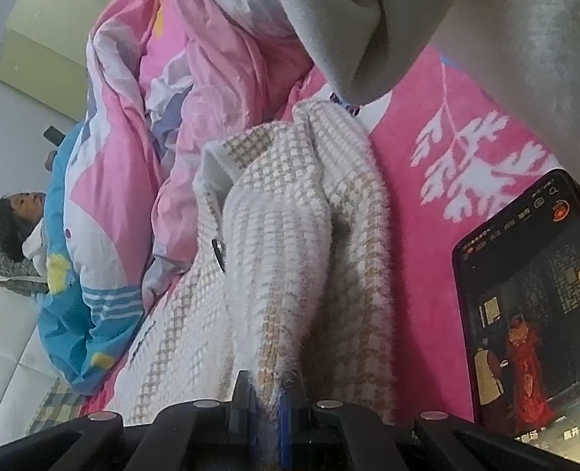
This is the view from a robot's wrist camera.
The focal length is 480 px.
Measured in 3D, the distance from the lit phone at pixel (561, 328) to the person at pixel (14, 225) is 152.8 cm.
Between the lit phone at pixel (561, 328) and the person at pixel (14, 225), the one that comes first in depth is the lit phone.
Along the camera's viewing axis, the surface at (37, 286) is 138.3 cm out.
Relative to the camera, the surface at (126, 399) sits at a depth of 73.7 cm.
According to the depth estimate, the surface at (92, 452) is 6.9 cm from the camera.
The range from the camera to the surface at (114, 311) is 88.9 cm.
